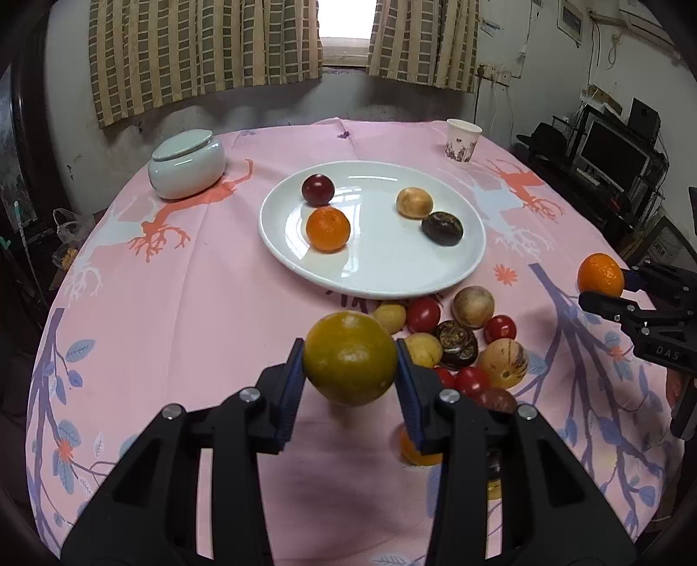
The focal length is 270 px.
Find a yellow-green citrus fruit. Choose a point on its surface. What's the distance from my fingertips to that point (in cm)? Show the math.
Where the fingertips would meet: at (347, 346), depth ≈ 13.1 cm
Yellow-green citrus fruit: at (349, 358), depth ≈ 9.2 cm
Ahead = object depth - fingertip depth = 9.2 - 13.1 = -3.9 cm
Right of the fingertips ≈ 0.1 cm
Down from the fingertips ≈ -0.6 cm
Total distance = √(ahead² + right² + down²) = √((-3.9)² + 0.1² + (-0.6)²) = 3.9 cm
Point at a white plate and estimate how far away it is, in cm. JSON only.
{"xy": [392, 279], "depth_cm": 25.3}
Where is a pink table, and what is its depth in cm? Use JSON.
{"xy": [174, 314], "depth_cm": 21.4}
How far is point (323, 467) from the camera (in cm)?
14.6
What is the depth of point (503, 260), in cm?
29.3
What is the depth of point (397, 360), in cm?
10.3
